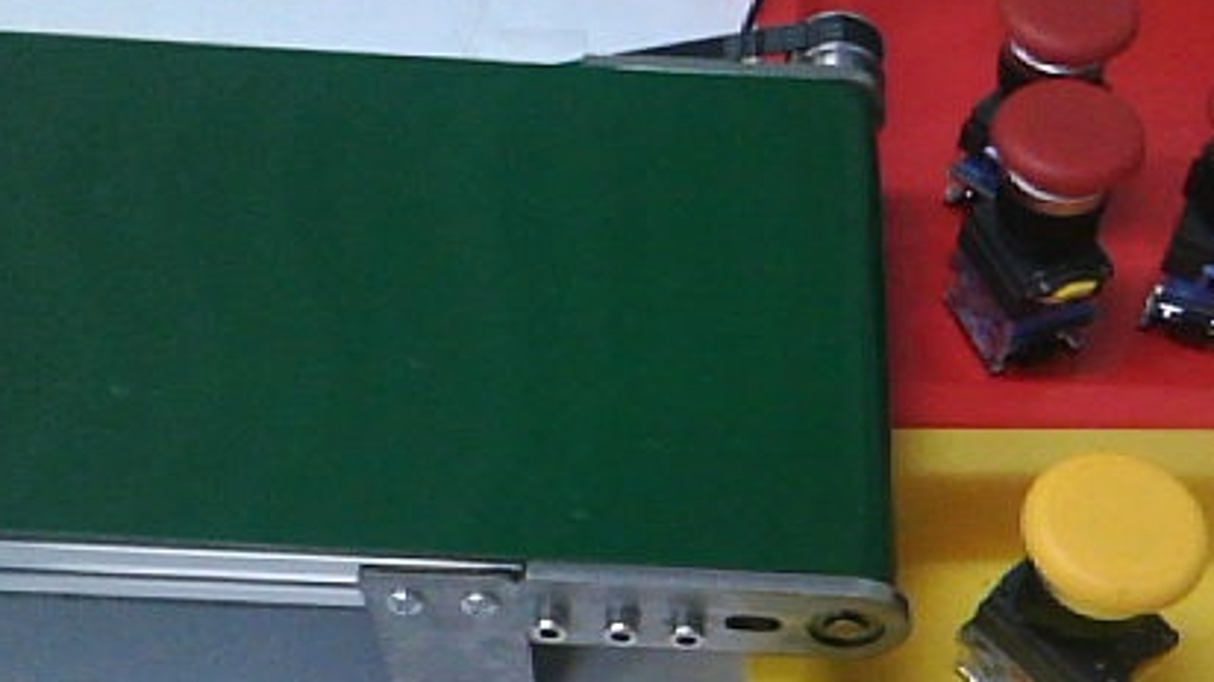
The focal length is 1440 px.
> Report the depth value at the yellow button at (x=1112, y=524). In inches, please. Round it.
Maybe 12in.
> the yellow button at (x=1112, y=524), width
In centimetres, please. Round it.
About 4cm.
